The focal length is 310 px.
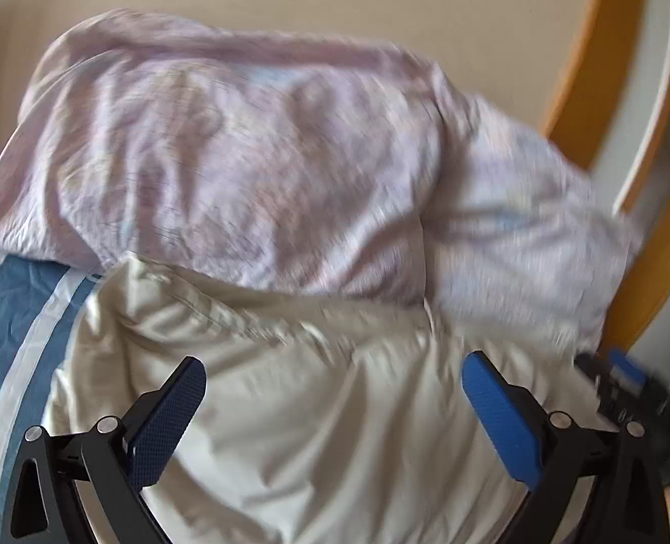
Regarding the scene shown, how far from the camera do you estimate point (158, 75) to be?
243 mm

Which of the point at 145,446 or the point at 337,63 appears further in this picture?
the point at 337,63

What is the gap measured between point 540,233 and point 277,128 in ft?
1.21

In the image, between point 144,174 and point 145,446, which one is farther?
point 144,174

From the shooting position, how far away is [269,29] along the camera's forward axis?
0.32 metres

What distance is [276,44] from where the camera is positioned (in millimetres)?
260

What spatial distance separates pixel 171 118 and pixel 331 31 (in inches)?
9.68

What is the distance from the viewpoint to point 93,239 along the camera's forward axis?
0.24m

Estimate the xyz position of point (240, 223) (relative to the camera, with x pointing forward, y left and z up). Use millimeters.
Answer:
(269, 85, 44)

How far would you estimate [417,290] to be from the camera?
0.36 metres

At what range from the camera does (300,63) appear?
28.1 centimetres

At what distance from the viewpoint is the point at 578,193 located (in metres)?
0.36

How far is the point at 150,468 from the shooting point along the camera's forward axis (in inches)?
2.44

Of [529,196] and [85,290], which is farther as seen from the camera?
[529,196]

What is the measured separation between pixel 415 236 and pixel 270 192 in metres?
0.18

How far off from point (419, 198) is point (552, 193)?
0.23m

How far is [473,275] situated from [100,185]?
1.460 ft

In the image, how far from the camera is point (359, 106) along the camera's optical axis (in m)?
0.29

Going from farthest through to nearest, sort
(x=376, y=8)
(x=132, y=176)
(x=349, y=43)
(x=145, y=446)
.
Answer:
1. (x=376, y=8)
2. (x=349, y=43)
3. (x=132, y=176)
4. (x=145, y=446)

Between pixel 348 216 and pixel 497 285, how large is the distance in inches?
9.24

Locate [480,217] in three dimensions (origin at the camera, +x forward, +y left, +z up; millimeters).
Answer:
(369, -189, 71)

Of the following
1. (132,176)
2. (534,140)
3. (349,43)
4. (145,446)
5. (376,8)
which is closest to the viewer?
(145,446)

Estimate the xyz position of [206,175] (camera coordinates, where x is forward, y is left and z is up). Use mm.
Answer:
(259, 118, 89)
